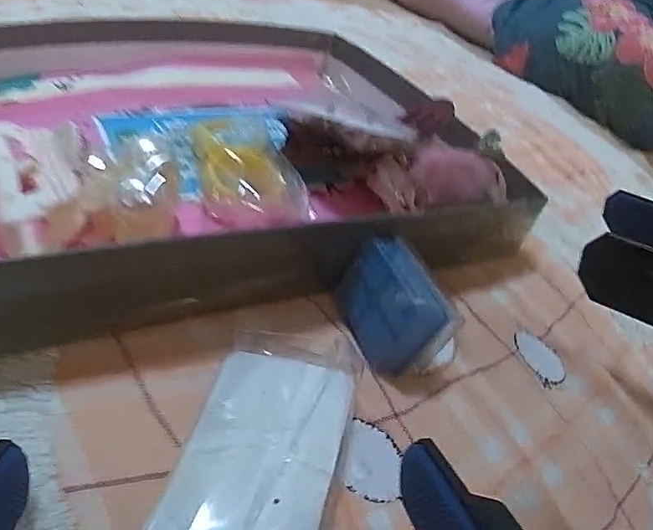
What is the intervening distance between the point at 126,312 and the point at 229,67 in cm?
25.4

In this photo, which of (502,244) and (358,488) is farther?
(502,244)

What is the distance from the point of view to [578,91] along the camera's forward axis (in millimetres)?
696

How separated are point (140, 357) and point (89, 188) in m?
0.06

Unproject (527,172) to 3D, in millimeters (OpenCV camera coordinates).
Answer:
(164, -75, 390)

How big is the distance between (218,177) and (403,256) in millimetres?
84

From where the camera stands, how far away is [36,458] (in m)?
0.11

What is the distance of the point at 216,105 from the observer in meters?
0.30

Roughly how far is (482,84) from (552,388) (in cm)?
43.9

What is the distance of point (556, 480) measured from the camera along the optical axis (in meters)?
0.17

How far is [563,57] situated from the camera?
679 millimetres

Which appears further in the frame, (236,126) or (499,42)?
(499,42)

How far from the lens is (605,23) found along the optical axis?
0.63 m

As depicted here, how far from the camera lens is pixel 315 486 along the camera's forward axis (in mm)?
120

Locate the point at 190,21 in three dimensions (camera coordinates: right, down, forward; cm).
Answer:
(-8.6, -17.1, 32.2)

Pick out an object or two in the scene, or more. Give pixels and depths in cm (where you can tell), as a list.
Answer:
- clear packet (254, 501)
- box (129, 283): 14.4 cm

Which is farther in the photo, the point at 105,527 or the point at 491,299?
the point at 491,299

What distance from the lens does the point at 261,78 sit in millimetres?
356
